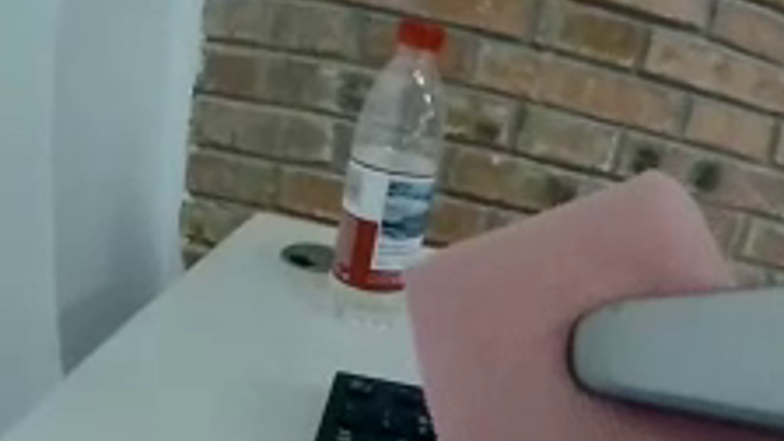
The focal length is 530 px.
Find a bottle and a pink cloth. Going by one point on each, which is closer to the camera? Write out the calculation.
Bottle: at (400, 131), depth ≈ 35.2 cm
Pink cloth: at (498, 306), depth ≈ 15.1 cm
Compare the depths: 15.1 < 35.2
Closer: pink cloth
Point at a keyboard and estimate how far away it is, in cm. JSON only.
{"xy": [376, 421], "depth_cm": 25.7}
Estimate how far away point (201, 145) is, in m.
0.56
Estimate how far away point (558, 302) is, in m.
0.15
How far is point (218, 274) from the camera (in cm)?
42.1
